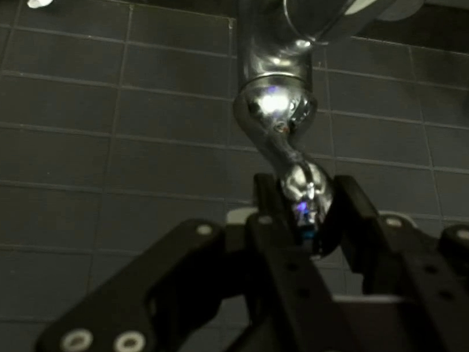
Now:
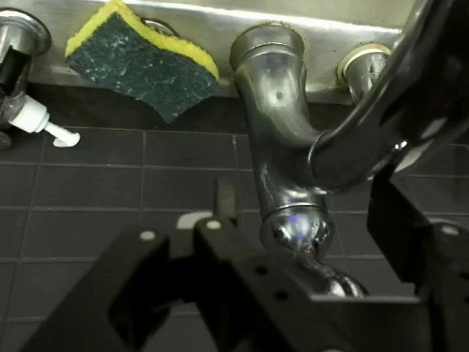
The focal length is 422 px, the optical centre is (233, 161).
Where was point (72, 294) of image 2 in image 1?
on the gripper
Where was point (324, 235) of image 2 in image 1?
moved
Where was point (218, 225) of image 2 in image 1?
on the gripper
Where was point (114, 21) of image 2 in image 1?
out of view
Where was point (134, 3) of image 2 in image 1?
out of view
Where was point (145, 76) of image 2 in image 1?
out of view
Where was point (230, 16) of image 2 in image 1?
out of view
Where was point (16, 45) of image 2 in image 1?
out of view
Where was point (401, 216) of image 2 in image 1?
on the gripper
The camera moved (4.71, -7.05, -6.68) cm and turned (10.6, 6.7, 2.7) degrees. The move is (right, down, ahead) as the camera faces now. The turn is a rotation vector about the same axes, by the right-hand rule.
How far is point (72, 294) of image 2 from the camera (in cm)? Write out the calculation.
Match in image 1: it moves with the camera, so can't triangulate
Estimated depth: about 9.3 cm
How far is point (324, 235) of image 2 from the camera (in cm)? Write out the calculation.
Match in image 1: it moved, so can't triangulate
Estimated depth: about 25.4 cm
